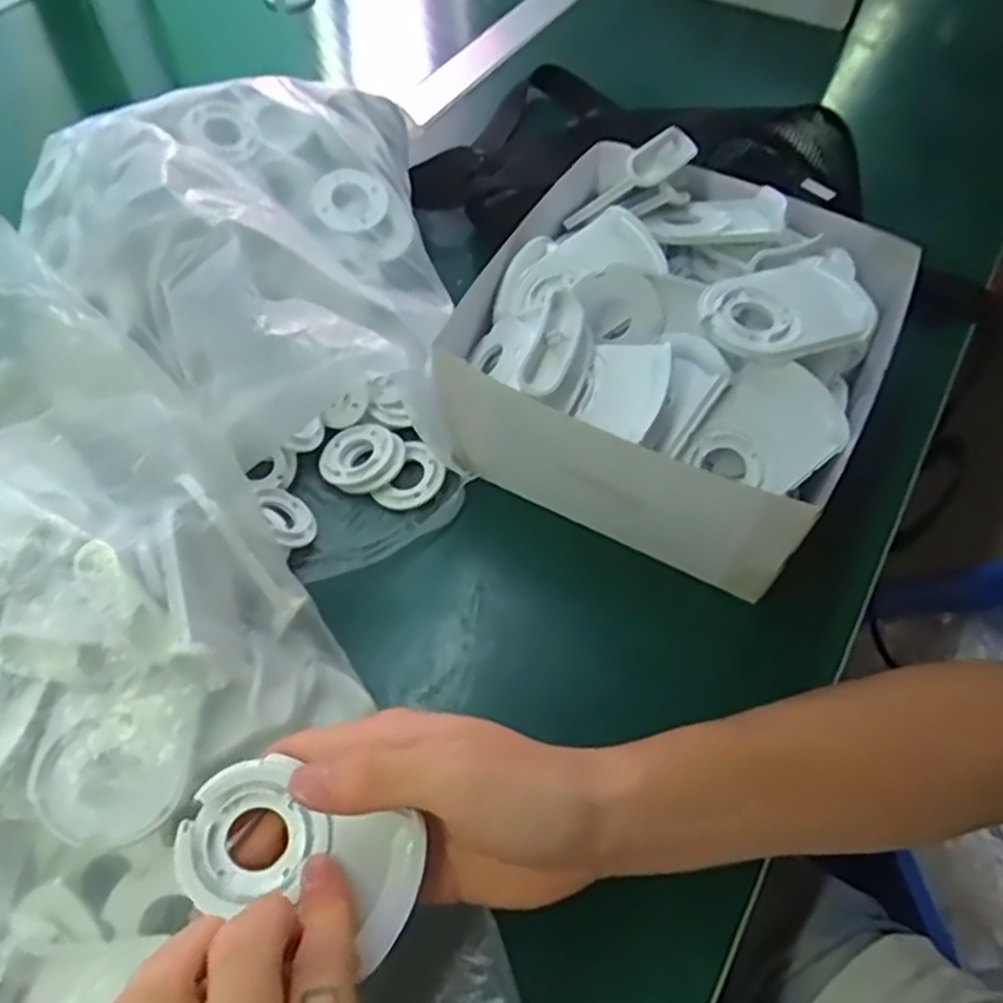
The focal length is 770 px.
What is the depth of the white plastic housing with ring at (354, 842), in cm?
26.9
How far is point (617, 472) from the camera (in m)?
0.369
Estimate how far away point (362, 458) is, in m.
0.426
